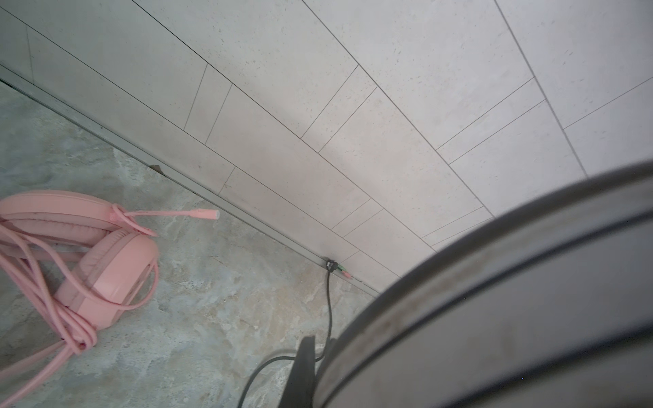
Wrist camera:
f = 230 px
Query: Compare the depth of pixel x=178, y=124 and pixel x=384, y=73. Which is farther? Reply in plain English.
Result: Pixel x=178, y=124 is deeper.
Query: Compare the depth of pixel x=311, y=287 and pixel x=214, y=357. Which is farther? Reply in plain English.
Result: Pixel x=311, y=287 is deeper.
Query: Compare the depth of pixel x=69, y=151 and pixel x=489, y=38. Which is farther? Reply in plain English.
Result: Pixel x=69, y=151 is deeper.
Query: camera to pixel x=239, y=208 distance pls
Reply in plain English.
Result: Maybe 48.5 centimeters.
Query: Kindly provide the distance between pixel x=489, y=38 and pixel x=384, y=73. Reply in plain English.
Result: I'd say 11.9 centimeters.
